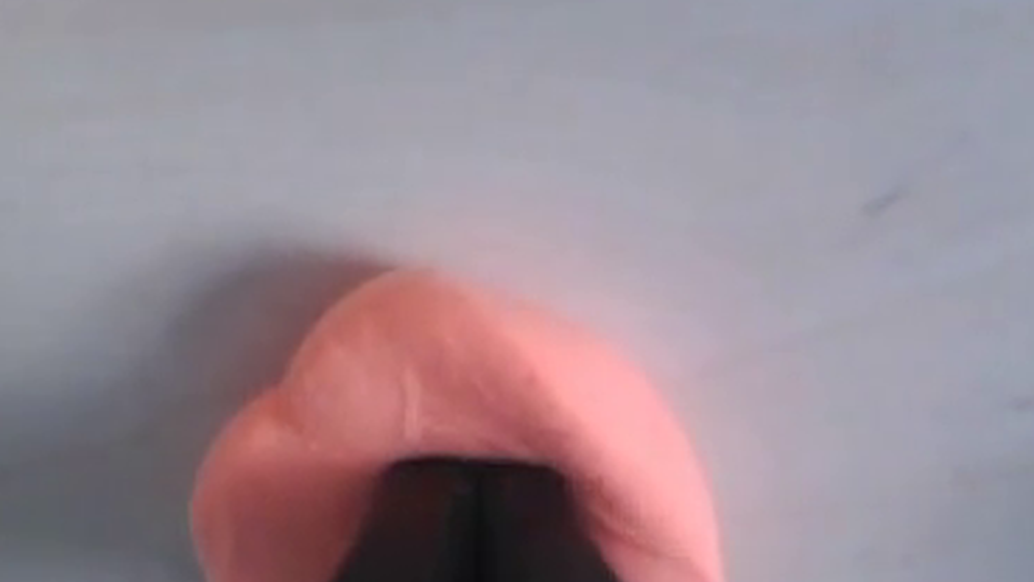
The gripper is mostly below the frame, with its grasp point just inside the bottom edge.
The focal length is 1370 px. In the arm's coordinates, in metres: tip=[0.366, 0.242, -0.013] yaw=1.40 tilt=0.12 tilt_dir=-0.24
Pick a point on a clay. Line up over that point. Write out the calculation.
Clay: at (331, 468)
Where the gripper would land: (478, 461)
Offset right in the image ≈ -0.013 m
Offset up in the image ≈ 0.009 m
Image right, in the arm's axes = (cos(yaw), sin(yaw)) = (cos(1.40), sin(1.40)) = (0.170, 0.985)
Image up, in the arm's axes = (-sin(yaw), cos(yaw)) = (-0.985, 0.170)
Move = offset right × image right + offset up × image up = -0.013 × (0.170, 0.985) + 0.009 × (-0.985, 0.170) = (-0.011, -0.011) m
New position = tip + move = (0.366, 0.242) + (-0.011, -0.011) = (0.355, 0.231) m
Length of the move = √((-0.011)² + (-0.011)²) = 0.016 m
Lined up before moving (within 0.02 m)? 0.016 < 0.02, so yes
